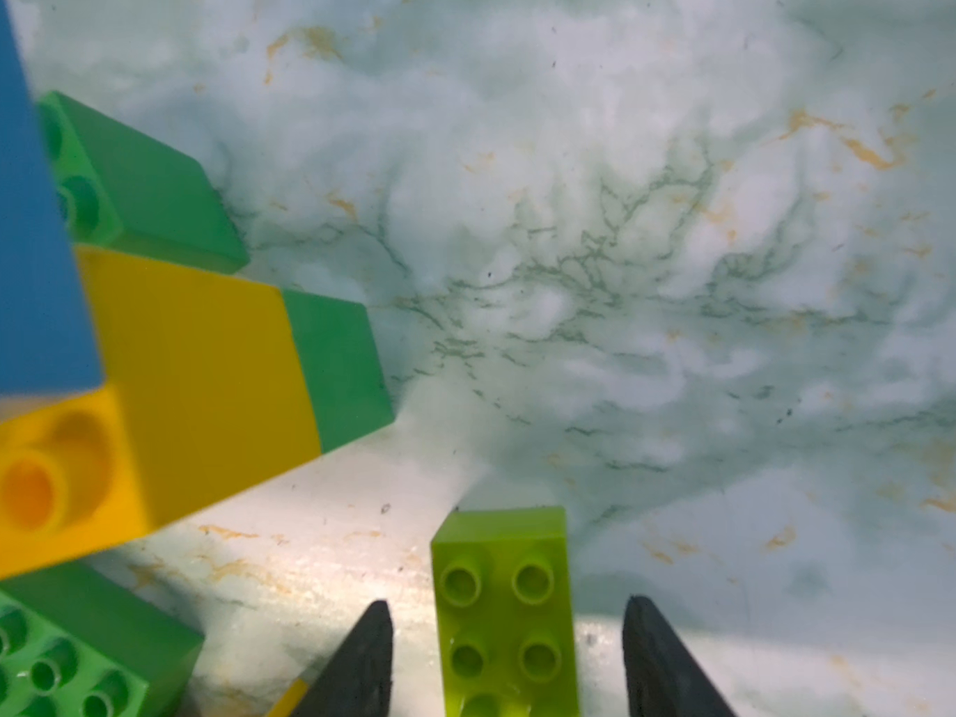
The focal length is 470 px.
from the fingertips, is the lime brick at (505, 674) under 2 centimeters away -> yes
